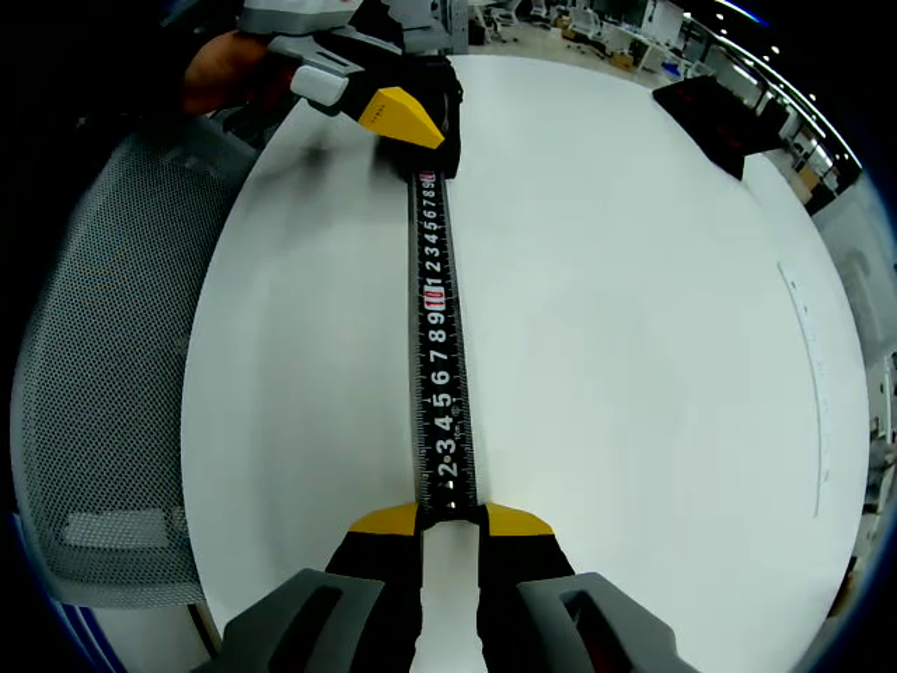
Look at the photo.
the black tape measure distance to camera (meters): 0.111
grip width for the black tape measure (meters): 0.022
